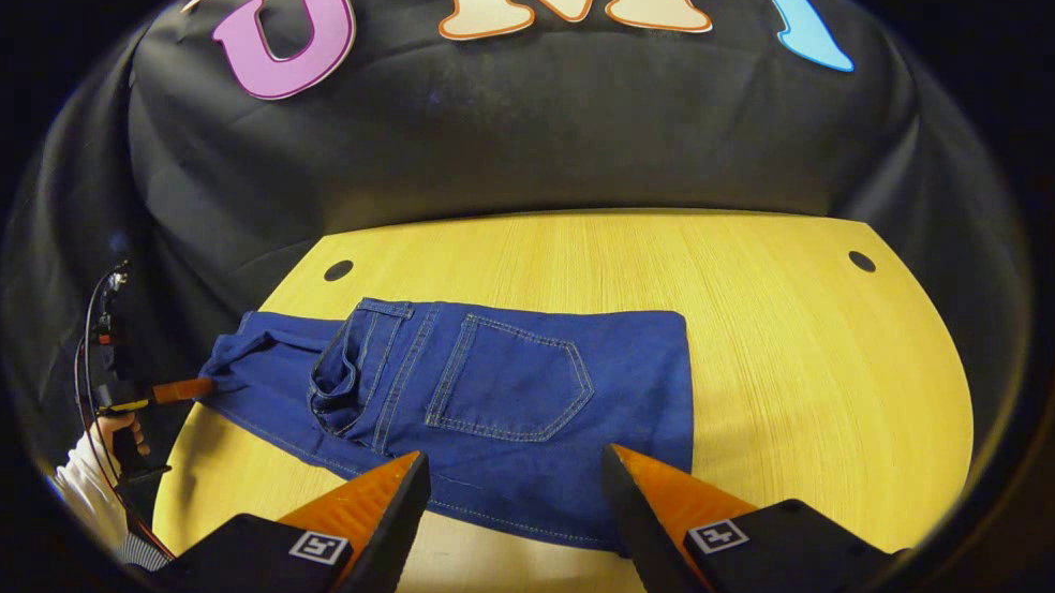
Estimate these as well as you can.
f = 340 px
How wide does the back pocket at <514, 390> measure? Use centimetres. A rough figure will do.
I'd say 12 centimeters.
